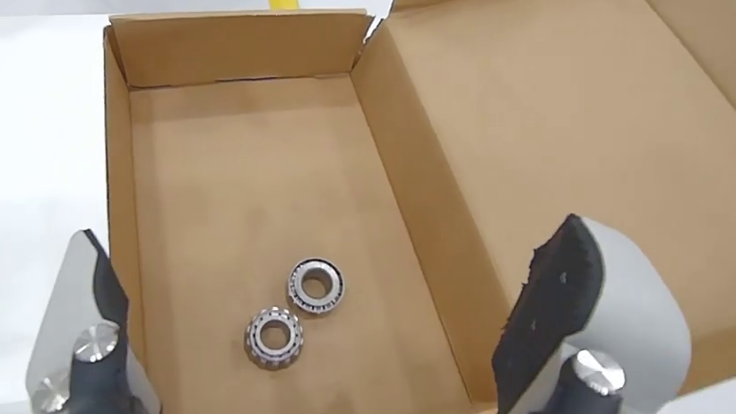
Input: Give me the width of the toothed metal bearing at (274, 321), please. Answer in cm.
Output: 3.6cm
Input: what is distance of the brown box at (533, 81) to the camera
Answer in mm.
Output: 306mm
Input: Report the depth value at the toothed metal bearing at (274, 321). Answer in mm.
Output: 270mm
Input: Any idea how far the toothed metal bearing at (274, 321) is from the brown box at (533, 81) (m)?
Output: 0.249m
